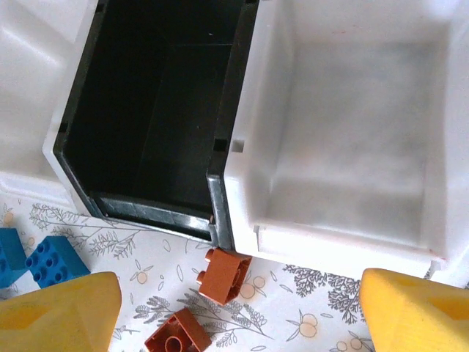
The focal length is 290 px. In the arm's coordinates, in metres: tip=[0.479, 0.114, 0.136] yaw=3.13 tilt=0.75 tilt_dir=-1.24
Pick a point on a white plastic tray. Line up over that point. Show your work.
White plastic tray: at (344, 132)
Spot straight below the gripper: (288, 267)
Error right in the picture ~ 0.047 m
Error up in the picture ~ 0.093 m
Picture right, in the arm's axes = (cos(yaw), sin(yaw)) = (cos(3.13), sin(3.13)) = (-1.000, 0.012)
Picture up, in the arm's axes = (-sin(yaw), cos(yaw)) = (-0.012, -1.000)
Move = error right * picture right + error up * picture up = 0.047 * (-1.000, 0.012) + 0.093 * (-0.012, -1.000) = (-0.048, -0.092) m
Target = tip + move = (0.479, 0.114) + (-0.048, -0.092) = (0.431, 0.022) m
Distance to move = sqrt((-0.048)**2 + (-0.092)**2) = 0.104 m
Lined up to begin with (within 0.02 m)? 0.104 >= 0.02, so no
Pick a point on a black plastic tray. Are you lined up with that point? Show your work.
Black plastic tray: at (157, 125)
Spot straight below the gripper: (288, 267)
Error right in the picture ~ -0.106 m
Error up in the picture ~ 0.121 m
Picture right, in the arm's axes = (cos(yaw), sin(yaw)) = (cos(3.13), sin(3.13)) = (-1.000, 0.012)
Picture up, in the arm's axes = (-sin(yaw), cos(yaw)) = (-0.012, -1.000)
Move = error right * picture right + error up * picture up = -0.106 * (-1.000, 0.012) + 0.121 * (-0.012, -1.000) = (0.105, -0.122) m
Target = tip + move = (0.479, 0.114) + (0.105, -0.122) = (0.584, -0.008) m
Distance to move = sqrt(0.105**2 + (-0.122)**2) = 0.161 m
Lined up (within 0.02 m)? 0.161 >= 0.02, so no
